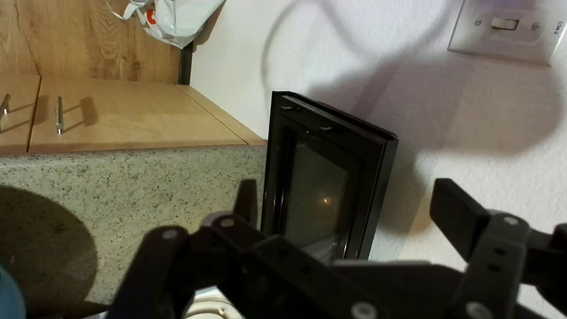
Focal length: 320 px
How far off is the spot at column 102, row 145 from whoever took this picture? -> It's about 609mm away.
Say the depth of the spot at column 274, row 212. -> About 667mm.
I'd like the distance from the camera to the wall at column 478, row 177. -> 392mm, roughly.
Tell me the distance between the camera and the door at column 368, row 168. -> The door at column 368, row 168 sits about 430mm away.
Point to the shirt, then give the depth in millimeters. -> I don't see the shirt anywhere in the frame.
